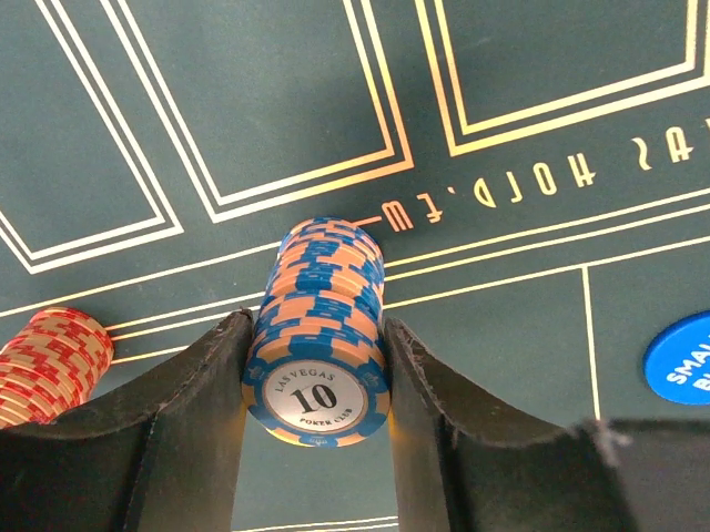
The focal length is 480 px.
### Report the depth value at the surface at (x=543, y=310).
A. 19.5 cm
B. 11.8 cm
A

### What's the distance between the surface at (x=543, y=310) and the surface at (x=577, y=412)?
A. 13.3 cm
B. 3.1 cm
C. 6.5 cm
C

### What's the distance to the surface at (x=480, y=100) from the camera position?
A. 9.0 cm
B. 3.0 cm
C. 15.4 cm
D. 5.2 cm
C

### How much distance separates the camera from the surface at (x=550, y=121)?
A. 22.0 cm
B. 31.0 cm
C. 15.6 cm
C

### If I'm looking through this camera, how far away is the surface at (x=361, y=225)?
A. 18.0 cm
B. 11.5 cm
A

